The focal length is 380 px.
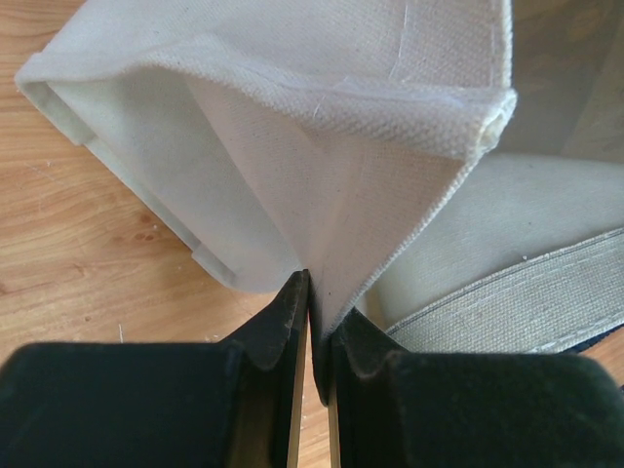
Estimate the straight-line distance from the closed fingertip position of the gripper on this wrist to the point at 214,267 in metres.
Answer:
0.106

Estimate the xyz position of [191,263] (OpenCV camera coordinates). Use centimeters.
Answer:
(-7.8, 1.6, 23.5)

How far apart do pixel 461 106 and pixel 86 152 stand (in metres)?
0.214

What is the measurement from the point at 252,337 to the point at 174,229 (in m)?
0.163

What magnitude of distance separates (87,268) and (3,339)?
5.2 cm

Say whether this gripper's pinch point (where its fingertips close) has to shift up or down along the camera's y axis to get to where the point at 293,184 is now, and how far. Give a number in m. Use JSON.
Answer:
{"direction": "up", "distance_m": 0.036}

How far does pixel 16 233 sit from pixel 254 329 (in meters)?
0.181

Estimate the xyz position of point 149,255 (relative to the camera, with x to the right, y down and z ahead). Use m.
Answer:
(-0.100, 0.011, 0.225)

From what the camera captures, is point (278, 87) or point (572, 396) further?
point (278, 87)

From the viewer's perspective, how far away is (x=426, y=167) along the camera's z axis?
0.251ft

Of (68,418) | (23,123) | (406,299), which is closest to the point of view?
(68,418)

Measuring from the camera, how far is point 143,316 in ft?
0.732

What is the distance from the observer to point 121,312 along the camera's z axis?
0.218m

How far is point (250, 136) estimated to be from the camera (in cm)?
12.7

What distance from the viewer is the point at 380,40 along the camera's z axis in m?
0.088

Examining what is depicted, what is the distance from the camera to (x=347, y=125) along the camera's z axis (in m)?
0.082

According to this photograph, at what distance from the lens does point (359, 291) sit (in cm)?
9.5

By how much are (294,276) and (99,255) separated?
136 mm

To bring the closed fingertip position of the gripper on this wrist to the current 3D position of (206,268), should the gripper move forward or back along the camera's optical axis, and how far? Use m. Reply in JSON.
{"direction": "forward", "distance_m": 0.085}

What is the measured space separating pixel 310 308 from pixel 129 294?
0.144 meters

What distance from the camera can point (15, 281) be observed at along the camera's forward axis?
0.646ft

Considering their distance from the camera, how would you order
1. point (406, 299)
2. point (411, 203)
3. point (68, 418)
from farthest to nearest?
point (406, 299) → point (411, 203) → point (68, 418)

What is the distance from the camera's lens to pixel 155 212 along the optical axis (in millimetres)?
224

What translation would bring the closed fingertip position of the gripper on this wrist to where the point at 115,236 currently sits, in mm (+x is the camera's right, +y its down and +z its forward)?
(-116, -19, 68)

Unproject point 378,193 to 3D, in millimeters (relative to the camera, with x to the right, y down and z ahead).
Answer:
(15, -11, 92)

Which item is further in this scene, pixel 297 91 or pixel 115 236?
pixel 115 236

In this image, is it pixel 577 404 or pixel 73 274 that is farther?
pixel 73 274
